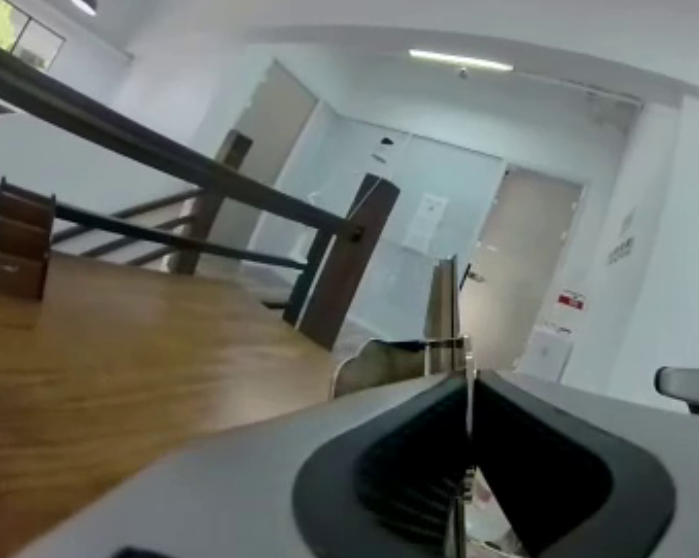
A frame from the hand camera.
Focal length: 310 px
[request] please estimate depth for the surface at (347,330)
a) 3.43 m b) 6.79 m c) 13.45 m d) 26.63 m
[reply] a)
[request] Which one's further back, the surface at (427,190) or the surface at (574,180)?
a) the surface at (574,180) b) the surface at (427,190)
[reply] b)
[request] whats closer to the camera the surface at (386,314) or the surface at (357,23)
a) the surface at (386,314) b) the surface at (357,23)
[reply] b)
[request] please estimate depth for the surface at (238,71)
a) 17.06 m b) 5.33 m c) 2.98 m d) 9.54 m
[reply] c)
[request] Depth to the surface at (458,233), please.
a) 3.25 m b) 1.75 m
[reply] a)
